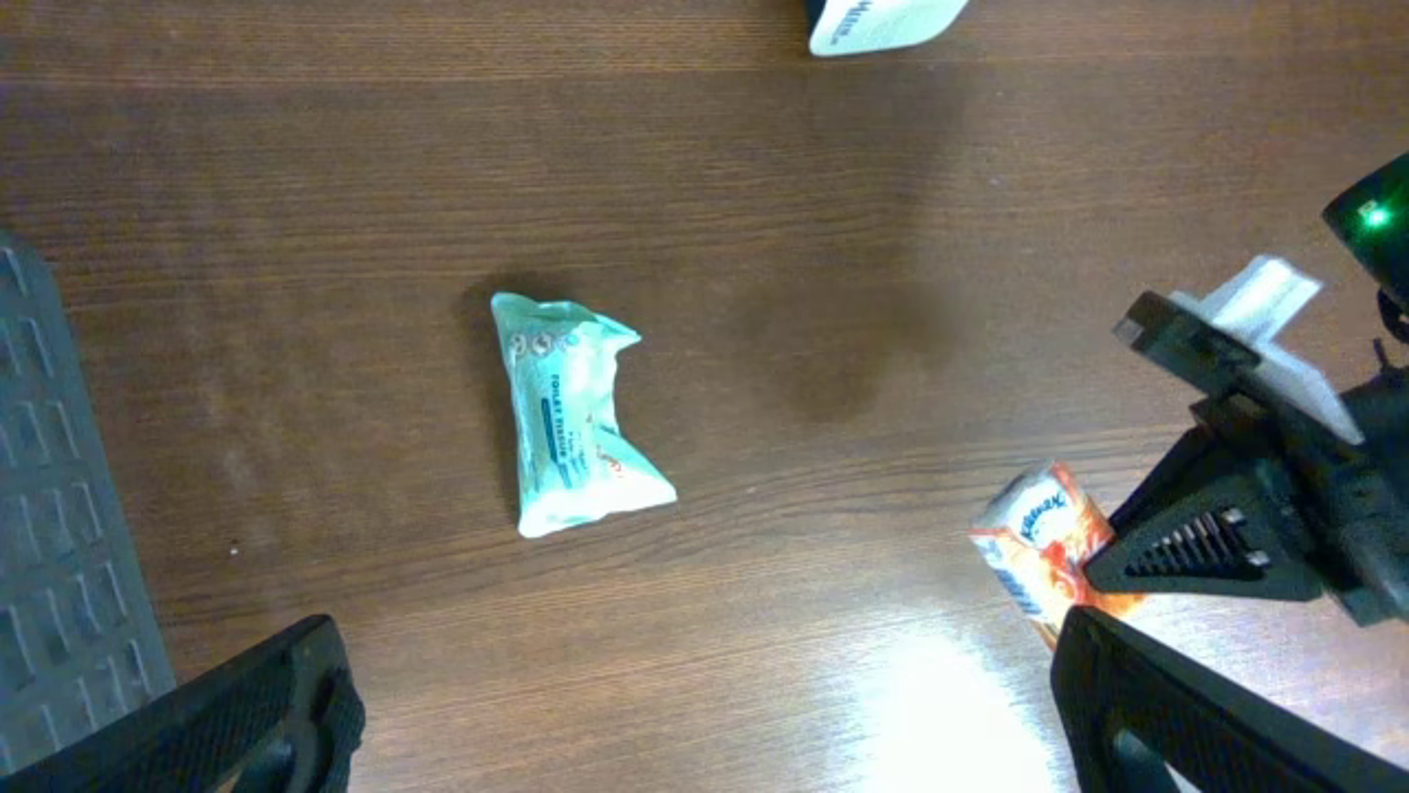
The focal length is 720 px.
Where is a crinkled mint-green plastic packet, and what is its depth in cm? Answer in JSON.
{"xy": [588, 476], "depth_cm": 35.5}
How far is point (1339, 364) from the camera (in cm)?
50.6
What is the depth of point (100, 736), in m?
0.063
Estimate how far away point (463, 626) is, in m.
0.386
